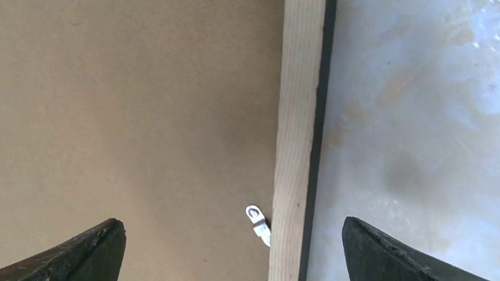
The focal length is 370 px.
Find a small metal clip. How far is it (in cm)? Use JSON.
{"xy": [261, 228], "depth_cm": 19.9}
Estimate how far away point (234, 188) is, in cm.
19.8
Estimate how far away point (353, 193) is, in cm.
17.1
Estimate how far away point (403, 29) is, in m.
0.14
